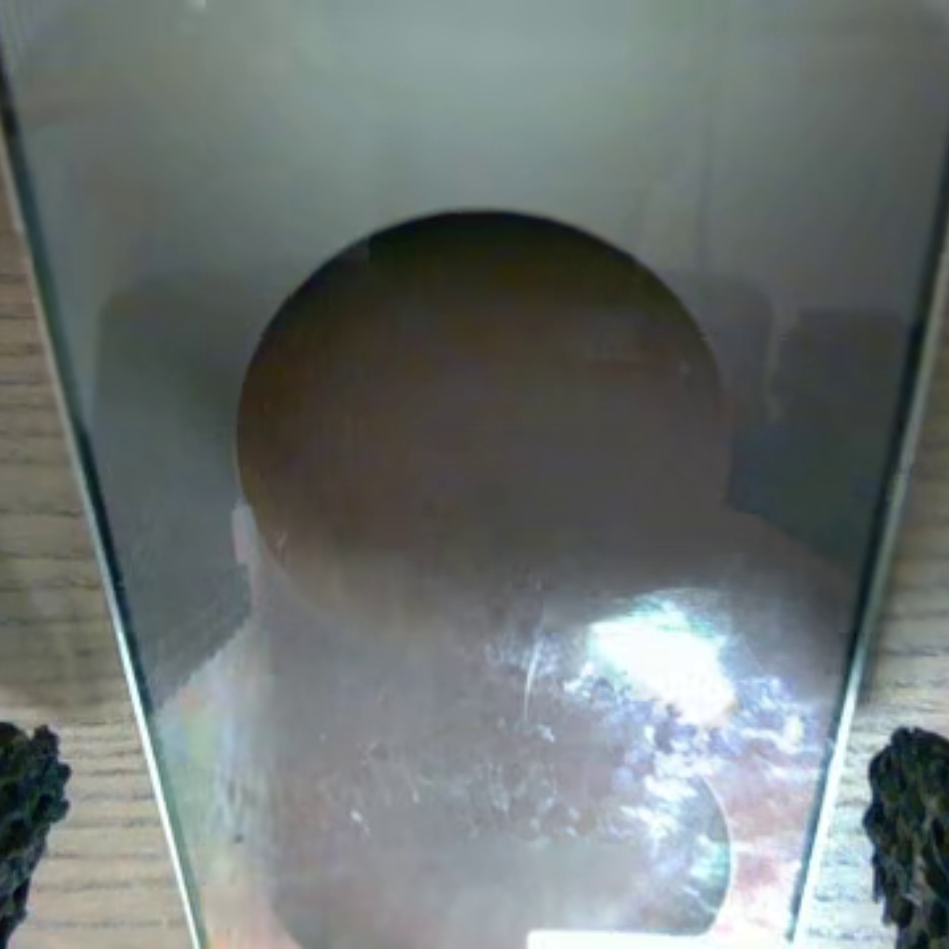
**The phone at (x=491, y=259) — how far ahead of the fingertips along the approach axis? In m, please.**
0.009

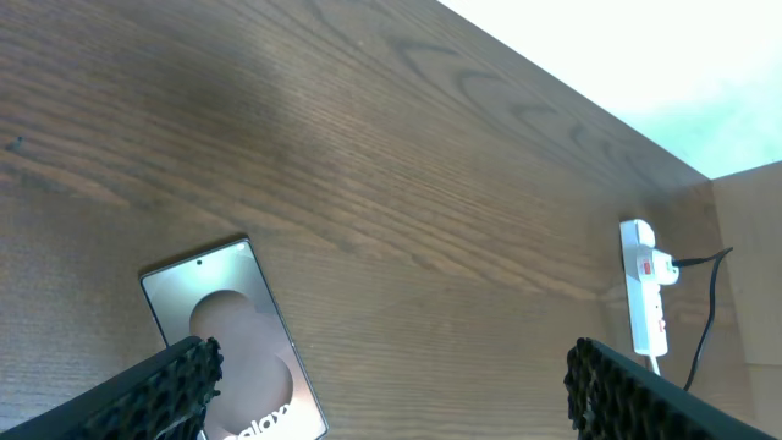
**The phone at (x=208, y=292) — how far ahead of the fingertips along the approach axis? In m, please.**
0.156

